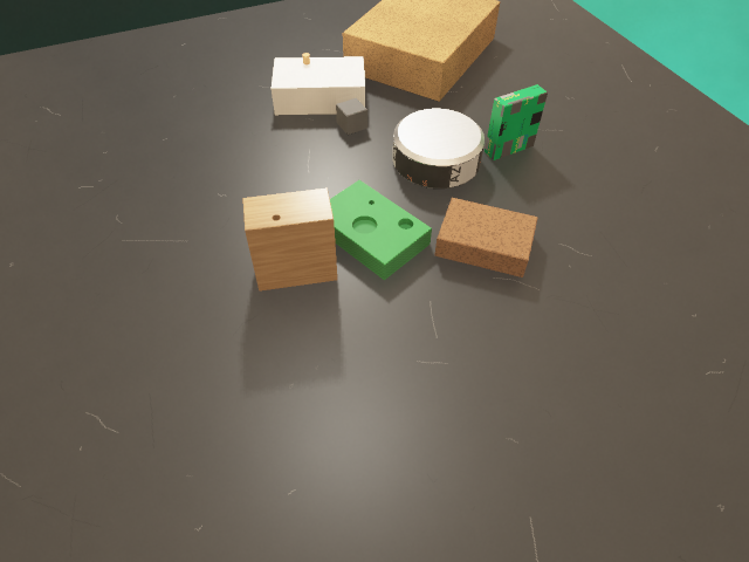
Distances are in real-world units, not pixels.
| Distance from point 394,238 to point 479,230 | 7.0cm |
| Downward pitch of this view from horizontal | 51 degrees |
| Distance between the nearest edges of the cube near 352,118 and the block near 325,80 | 0.6cm |
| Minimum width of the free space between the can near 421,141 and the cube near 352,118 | 4.3cm |
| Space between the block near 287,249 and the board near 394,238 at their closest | 0.7cm |
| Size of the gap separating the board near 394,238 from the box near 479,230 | 0.7cm |
